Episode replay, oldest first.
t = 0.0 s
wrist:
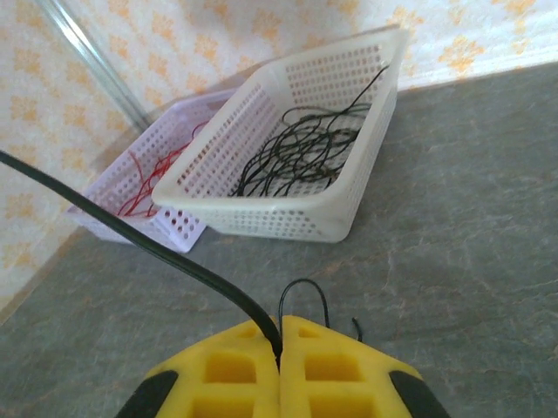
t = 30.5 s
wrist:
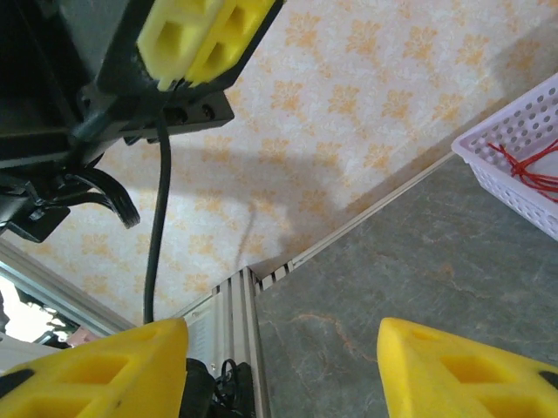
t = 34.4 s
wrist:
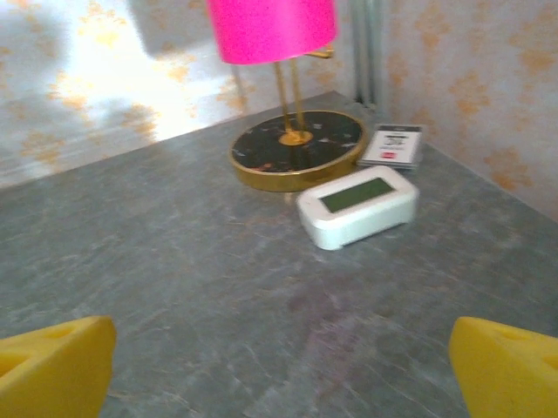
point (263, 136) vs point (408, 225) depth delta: 13.7 centimetres
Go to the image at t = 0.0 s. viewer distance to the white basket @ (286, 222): 36.0 centimetres
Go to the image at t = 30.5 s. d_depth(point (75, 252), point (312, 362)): 18.0 centimetres
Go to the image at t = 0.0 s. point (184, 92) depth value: 75.8 centimetres
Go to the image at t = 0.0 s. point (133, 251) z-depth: 54.5 centimetres
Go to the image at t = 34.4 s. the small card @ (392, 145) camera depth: 35.5 centimetres
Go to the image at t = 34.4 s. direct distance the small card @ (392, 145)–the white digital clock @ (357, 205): 12.5 centimetres
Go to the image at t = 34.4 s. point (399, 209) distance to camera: 26.3 centimetres
